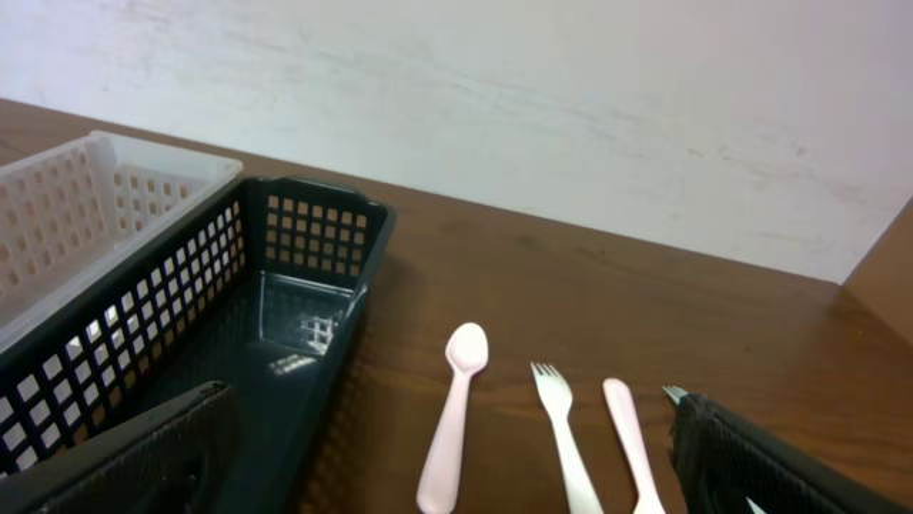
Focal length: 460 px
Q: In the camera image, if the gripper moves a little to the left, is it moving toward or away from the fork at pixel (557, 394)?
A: away from
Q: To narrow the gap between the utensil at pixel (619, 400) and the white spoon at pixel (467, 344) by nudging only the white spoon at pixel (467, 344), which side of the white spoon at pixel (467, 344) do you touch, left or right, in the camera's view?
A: left
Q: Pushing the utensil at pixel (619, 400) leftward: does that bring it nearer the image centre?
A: yes
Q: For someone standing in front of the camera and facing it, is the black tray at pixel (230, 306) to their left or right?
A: right
